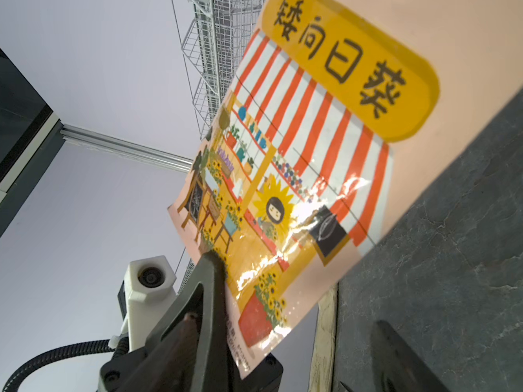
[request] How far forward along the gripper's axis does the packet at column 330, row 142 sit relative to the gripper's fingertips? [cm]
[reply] I'd say 2.3cm.
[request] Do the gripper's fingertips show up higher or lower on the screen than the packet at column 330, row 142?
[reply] In the picture, the gripper's fingertips appear lower than the packet at column 330, row 142.
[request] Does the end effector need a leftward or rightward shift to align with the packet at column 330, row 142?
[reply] Easy: right.
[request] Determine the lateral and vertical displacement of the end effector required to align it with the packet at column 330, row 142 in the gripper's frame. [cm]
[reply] You'd move 1.6cm right and 6.1cm up.
